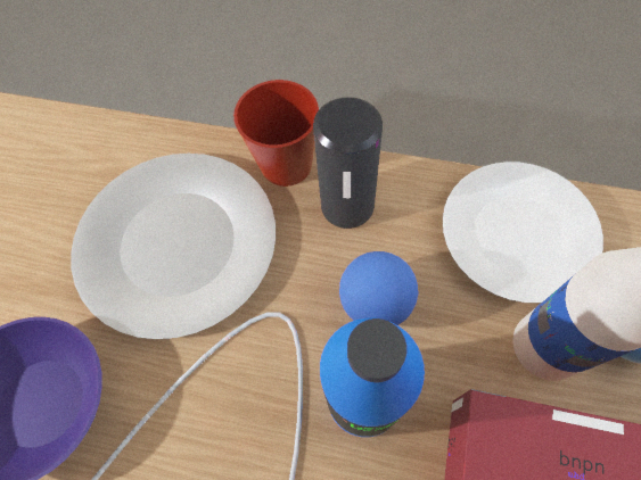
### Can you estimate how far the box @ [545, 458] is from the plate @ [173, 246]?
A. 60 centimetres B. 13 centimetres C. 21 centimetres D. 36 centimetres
D.

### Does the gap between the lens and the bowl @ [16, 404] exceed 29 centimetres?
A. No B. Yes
B.

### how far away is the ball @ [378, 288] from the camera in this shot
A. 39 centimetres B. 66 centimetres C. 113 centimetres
A.

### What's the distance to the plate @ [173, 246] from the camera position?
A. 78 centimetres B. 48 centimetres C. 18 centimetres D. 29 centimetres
B.

